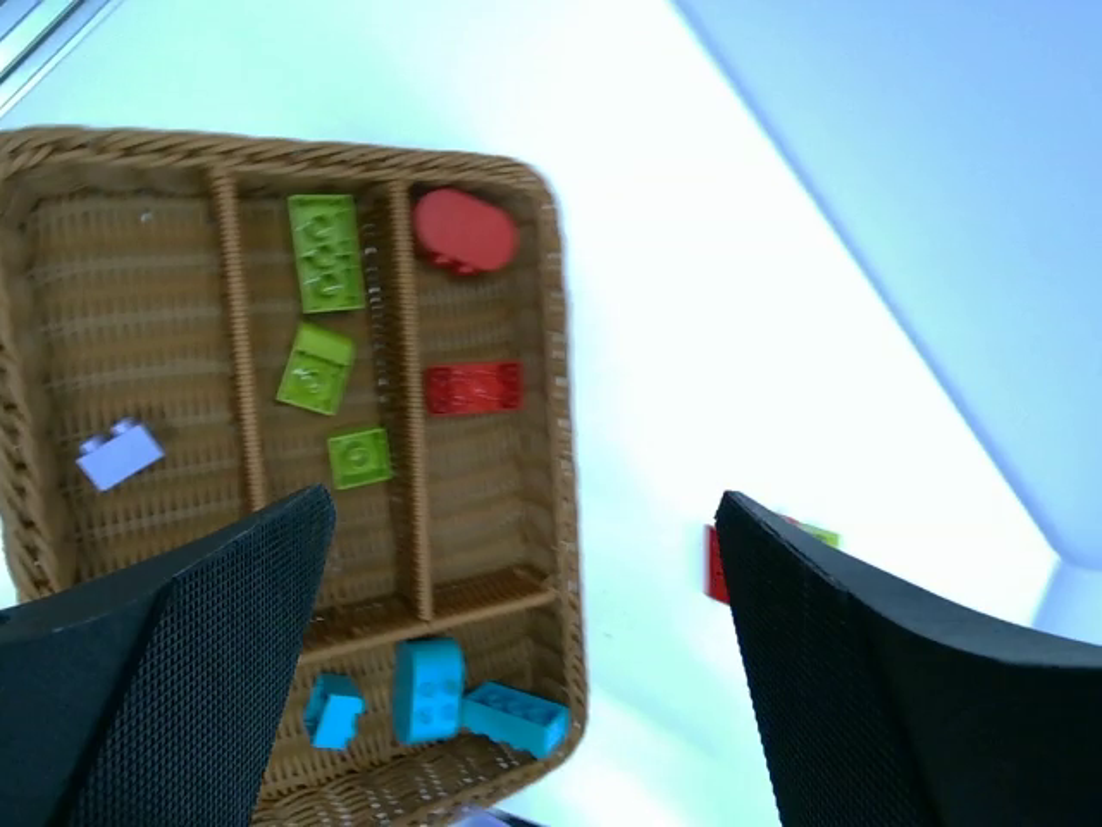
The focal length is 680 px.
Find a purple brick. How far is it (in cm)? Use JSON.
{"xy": [121, 453], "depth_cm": 33.0}
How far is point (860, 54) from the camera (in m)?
0.465
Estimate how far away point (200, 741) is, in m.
0.095
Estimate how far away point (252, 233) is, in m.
0.380
